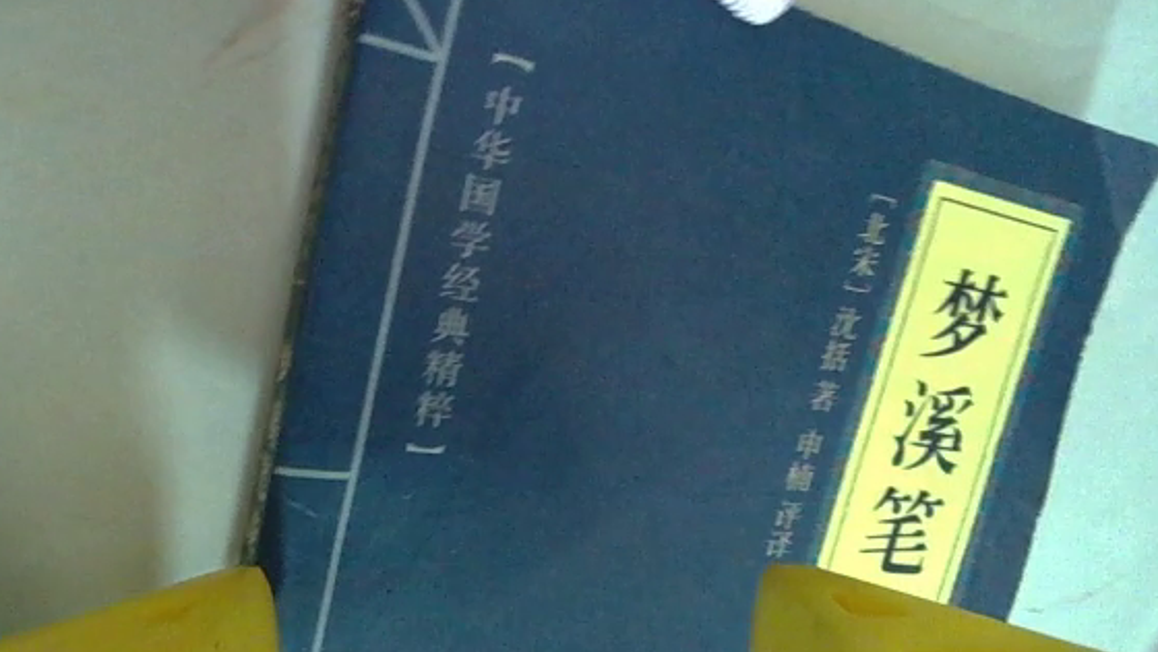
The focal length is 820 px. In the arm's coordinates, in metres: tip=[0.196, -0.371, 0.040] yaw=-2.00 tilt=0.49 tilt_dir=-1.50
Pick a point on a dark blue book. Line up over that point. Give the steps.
Dark blue book: pixel (666, 352)
Where the gripper would land: (470, 557)
Gap right in the image ≈ 0.029 m
Gap up in the image ≈ 0.024 m
Image right, in the arm's axes = (cos(yaw), sin(yaw)) = (cos(-2.00), sin(-2.00)) = (-0.416, -0.909)
Image up, in the arm's axes = (-sin(yaw), cos(yaw)) = (0.909, -0.416)
Move = gap right · image right + gap up · image up = 0.029 · (-0.416, -0.909) + 0.024 · (0.909, -0.416) = (0.010, -0.036) m
Goal = tip + move = (0.196, -0.371) + (0.010, -0.036) = (0.206, -0.407) m
Distance to move = √(0.010² + (-0.036)²) = 0.037 m
Lined up before moving (within 0.02 m)? 0.037 ≥ 0.02, so no
